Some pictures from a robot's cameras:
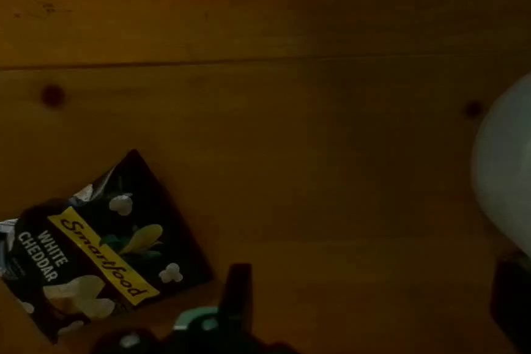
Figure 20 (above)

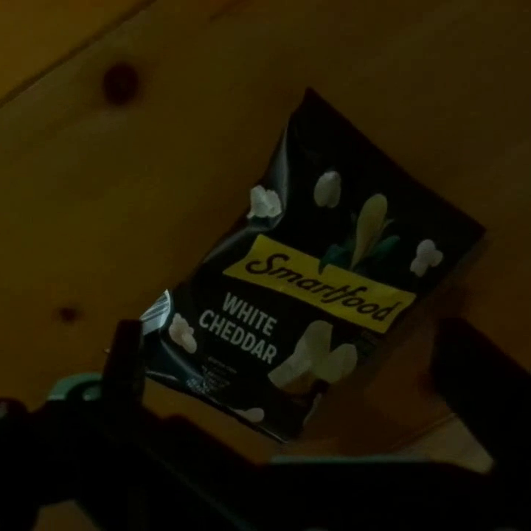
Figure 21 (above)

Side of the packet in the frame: right.
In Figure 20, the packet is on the left.
